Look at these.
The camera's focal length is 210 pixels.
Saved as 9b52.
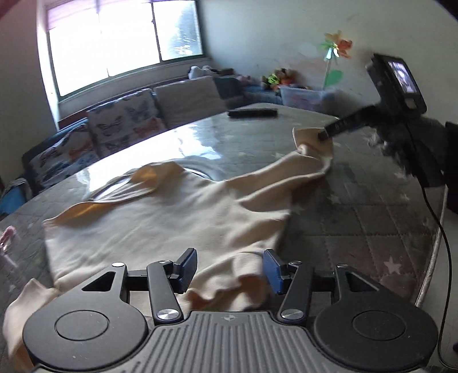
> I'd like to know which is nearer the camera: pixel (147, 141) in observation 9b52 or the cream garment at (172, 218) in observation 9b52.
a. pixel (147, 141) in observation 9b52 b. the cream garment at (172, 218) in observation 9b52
b.
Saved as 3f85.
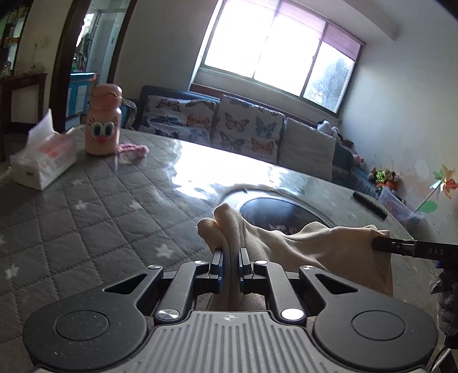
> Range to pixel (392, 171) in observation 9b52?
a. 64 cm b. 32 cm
b.
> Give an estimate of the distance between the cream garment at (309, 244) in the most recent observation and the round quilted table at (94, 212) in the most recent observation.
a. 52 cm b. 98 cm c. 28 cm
c.
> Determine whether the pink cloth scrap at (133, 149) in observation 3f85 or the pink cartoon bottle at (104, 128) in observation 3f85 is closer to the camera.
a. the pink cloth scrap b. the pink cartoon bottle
b.
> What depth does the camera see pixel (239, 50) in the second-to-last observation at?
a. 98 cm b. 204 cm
b.
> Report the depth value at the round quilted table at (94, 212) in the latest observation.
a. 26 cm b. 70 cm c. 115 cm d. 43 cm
a.
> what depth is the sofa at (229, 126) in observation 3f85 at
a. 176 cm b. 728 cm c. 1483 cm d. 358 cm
a.
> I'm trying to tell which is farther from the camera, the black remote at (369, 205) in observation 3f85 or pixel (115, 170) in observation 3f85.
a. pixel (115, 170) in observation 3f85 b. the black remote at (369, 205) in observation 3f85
b.
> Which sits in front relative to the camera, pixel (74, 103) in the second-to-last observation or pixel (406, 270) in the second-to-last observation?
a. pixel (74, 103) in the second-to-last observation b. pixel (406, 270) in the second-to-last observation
b.
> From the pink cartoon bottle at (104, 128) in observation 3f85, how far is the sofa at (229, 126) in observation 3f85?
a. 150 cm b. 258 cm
a.
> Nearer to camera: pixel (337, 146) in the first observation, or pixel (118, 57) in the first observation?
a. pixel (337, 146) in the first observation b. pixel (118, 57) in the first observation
a.
